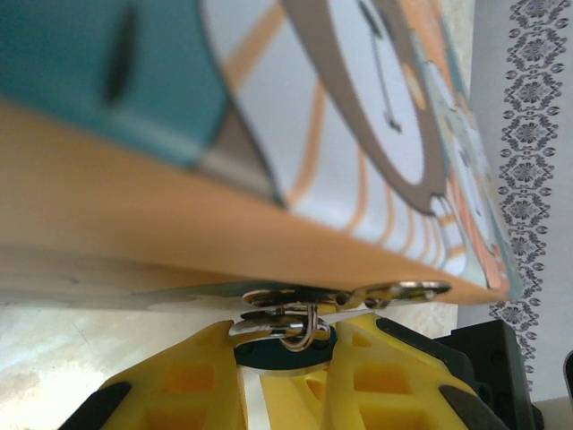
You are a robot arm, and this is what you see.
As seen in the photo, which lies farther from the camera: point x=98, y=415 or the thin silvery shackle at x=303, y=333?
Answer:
the thin silvery shackle at x=303, y=333
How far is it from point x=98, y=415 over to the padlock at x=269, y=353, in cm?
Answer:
3.4 centimeters
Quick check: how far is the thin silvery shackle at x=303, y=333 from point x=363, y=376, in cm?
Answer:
1.6 centimeters
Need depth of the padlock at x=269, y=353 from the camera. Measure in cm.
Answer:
7.7 centimeters
